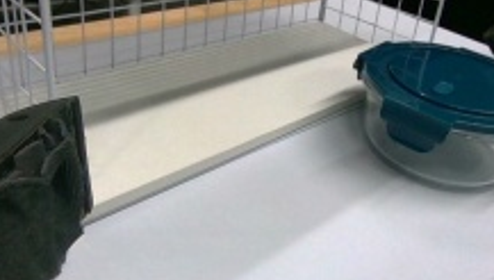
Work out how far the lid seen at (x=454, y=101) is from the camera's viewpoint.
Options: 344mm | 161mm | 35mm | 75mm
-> 344mm
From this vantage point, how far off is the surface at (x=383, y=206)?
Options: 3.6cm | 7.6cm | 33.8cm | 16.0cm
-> 33.8cm
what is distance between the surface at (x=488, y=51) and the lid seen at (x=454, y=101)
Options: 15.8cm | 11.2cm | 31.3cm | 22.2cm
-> 31.3cm
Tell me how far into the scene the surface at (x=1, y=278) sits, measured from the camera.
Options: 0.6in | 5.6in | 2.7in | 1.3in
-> 2.7in
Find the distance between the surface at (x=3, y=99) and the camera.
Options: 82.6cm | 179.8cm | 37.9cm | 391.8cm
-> 37.9cm
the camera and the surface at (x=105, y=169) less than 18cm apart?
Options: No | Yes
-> No
